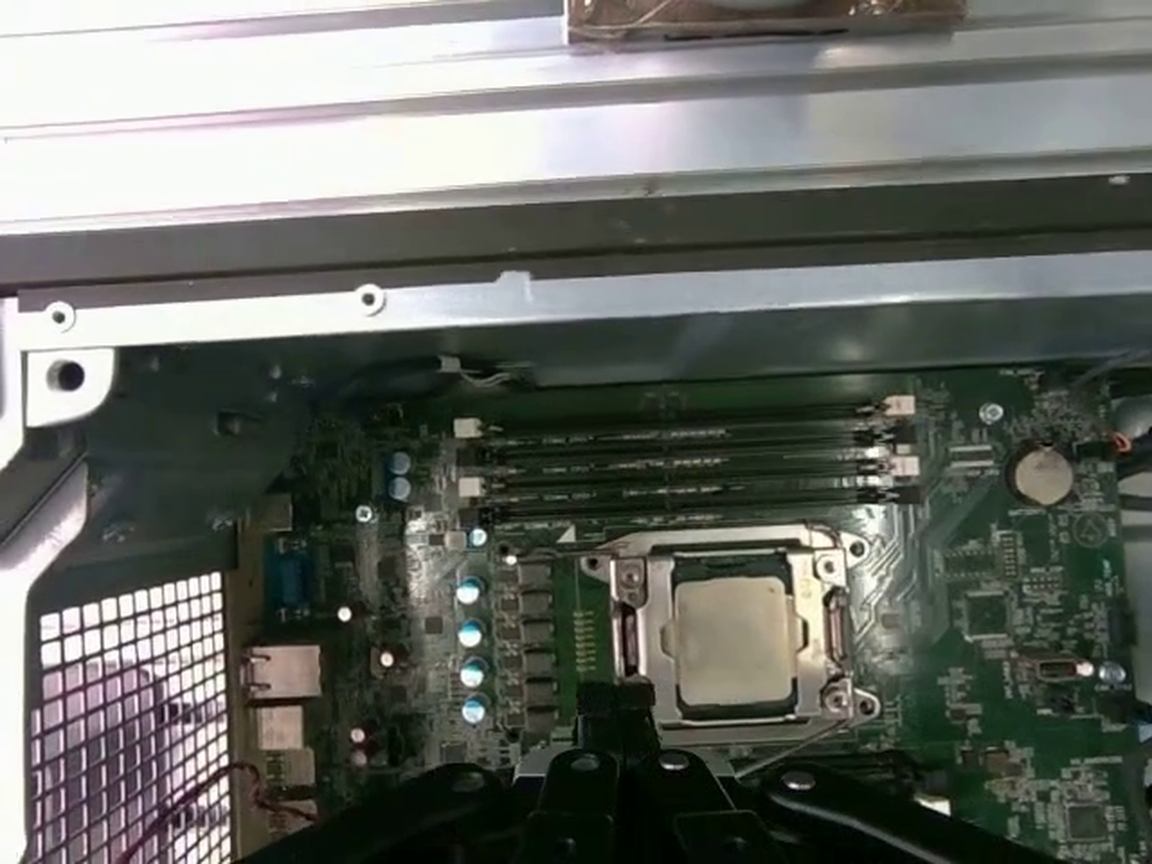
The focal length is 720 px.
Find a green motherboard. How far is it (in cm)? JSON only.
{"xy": [454, 558], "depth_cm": 25.8}
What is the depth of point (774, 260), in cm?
11.0
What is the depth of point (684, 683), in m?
0.246
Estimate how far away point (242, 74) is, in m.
0.292
